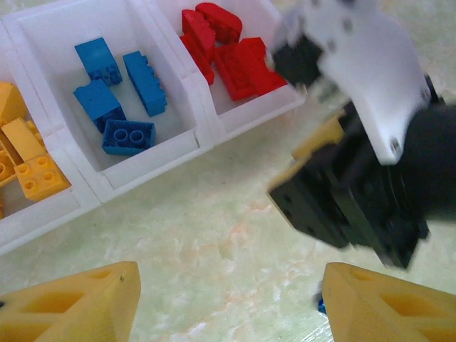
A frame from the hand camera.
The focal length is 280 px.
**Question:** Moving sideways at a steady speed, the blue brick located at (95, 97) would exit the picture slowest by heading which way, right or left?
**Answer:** right

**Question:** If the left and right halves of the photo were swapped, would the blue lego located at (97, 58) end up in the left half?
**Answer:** no

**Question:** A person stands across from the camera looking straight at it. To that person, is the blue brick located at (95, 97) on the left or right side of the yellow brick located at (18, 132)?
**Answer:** left

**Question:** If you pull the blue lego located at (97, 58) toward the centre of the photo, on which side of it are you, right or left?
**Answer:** right

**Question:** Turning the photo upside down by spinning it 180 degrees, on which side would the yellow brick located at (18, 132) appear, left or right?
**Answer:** right

